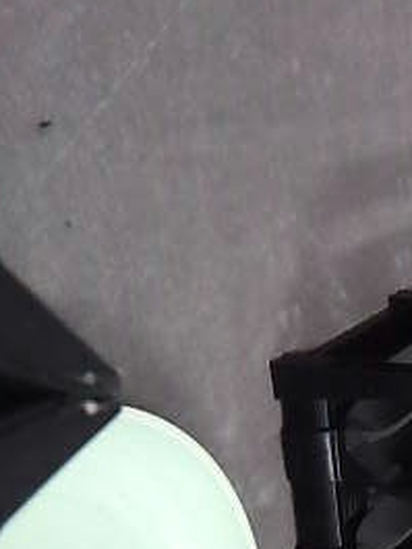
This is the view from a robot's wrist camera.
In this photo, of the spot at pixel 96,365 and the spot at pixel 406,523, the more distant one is the spot at pixel 406,523.
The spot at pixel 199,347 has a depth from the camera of 13.3 inches.
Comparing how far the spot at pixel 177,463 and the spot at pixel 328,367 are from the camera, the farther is the spot at pixel 328,367.
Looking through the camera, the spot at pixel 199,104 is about 13.2 inches away.
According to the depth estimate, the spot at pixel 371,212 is 17.2 inches from the camera.
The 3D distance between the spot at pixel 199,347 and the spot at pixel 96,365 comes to 8.6 inches.
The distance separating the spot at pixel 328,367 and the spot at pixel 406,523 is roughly 3.8 inches.
